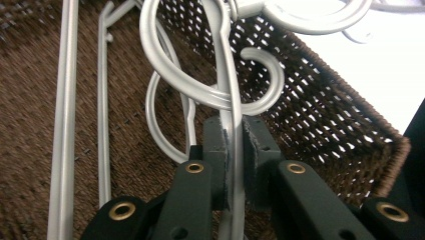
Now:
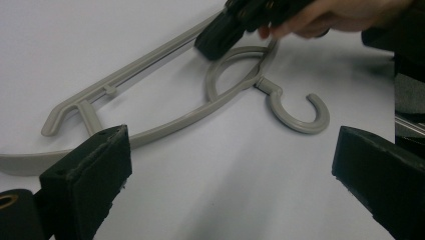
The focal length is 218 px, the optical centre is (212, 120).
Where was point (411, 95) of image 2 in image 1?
out of view
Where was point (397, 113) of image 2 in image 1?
out of view
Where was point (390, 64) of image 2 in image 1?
out of view
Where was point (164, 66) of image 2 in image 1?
out of view
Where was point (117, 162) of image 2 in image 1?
on the gripper
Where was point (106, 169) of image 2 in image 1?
on the gripper
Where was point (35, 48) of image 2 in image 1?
out of view
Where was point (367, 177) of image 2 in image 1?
on the gripper
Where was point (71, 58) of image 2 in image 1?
out of view
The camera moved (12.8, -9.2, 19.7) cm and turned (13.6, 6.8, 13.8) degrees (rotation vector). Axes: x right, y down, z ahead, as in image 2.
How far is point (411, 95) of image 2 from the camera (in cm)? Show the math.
In image 1: out of view, so can't triangulate
Depth ~ 144.3 cm
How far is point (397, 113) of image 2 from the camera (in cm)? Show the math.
In image 1: out of view, so can't triangulate
Depth ~ 132.7 cm
